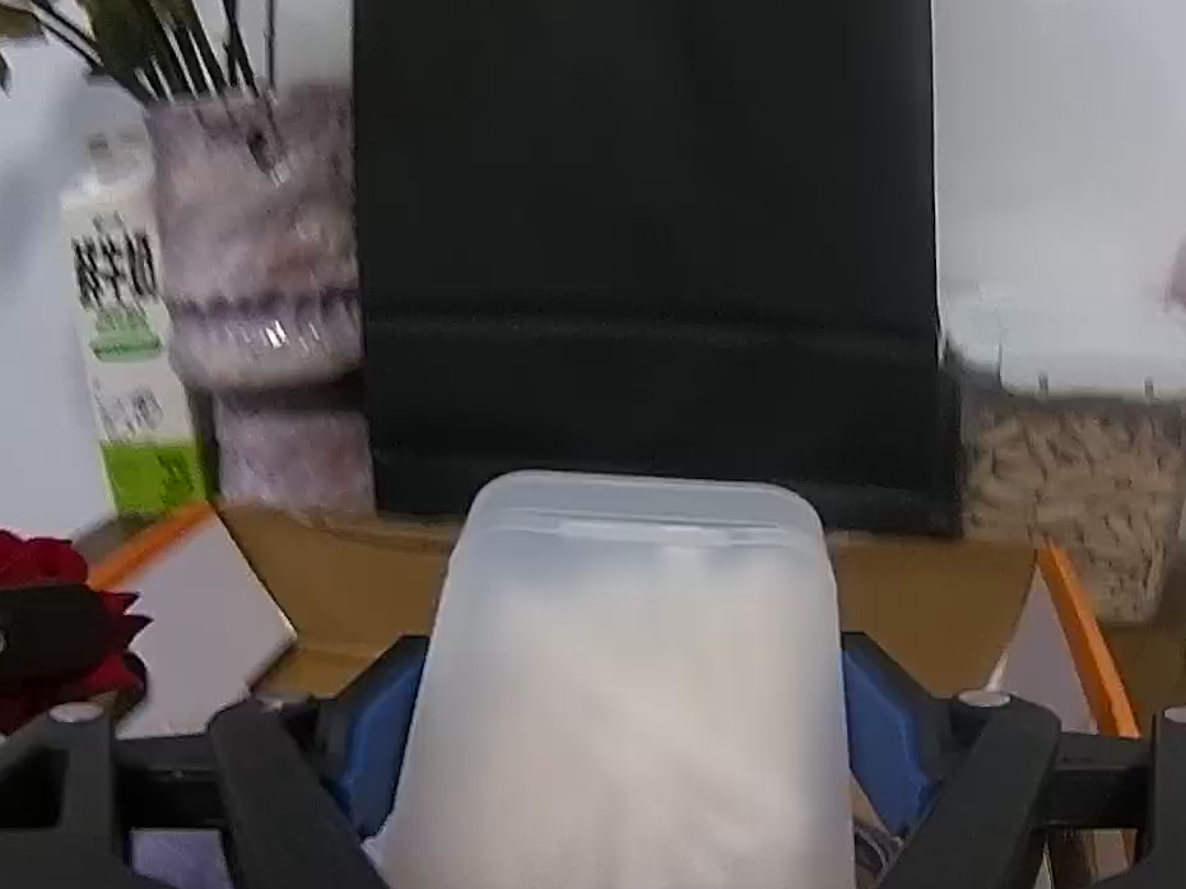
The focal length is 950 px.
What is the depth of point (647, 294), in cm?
38.8
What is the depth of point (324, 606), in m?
0.378
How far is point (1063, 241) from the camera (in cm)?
43.1
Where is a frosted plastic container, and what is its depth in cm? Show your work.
Position in the image: (626, 683)
Opposite edges: (416, 704), (845, 702)
Size in pixels = sqrt((845 - 416)**2 + (704 - 702)**2) = 429 px
True size ~ 5.6 cm
Depth = focal length * true size / size in pixels = 950 * 5.6 / 429 = 12.4 cm
